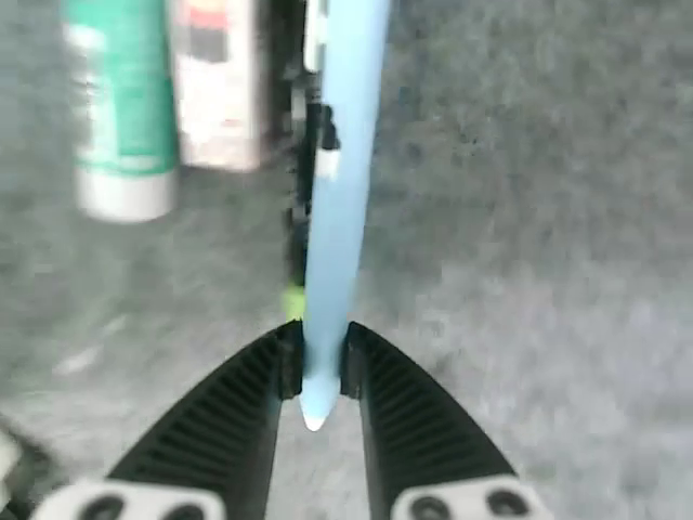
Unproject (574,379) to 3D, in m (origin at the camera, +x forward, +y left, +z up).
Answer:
(0.150, -0.067, -0.037)

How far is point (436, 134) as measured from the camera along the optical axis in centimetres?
12.0

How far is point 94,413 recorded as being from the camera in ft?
0.613

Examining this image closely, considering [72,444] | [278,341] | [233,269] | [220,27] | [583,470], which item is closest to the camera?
[220,27]

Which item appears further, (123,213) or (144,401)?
(144,401)

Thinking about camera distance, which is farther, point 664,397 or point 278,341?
point 664,397

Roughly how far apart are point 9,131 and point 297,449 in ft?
0.451

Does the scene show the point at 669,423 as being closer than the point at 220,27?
No

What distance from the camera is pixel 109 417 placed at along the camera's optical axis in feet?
0.613

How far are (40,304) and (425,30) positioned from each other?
147mm

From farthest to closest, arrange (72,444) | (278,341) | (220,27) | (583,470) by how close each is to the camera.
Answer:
(72,444)
(583,470)
(278,341)
(220,27)

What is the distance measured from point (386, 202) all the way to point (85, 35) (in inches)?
3.03

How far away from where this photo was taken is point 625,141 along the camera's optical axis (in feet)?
0.377

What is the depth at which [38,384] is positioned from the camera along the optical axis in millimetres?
182

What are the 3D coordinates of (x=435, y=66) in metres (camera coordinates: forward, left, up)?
(0.112, -0.018, 0.044)

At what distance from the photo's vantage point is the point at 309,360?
129mm

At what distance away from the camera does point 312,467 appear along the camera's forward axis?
0.612ft

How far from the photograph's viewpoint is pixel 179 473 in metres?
0.080

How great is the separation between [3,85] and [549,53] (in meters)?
0.137

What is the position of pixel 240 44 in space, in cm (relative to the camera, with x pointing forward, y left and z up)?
(10.0, 2.4, 4.4)

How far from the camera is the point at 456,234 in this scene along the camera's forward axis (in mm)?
132

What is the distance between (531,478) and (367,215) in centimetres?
11.4

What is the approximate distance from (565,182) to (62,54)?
0.129 meters
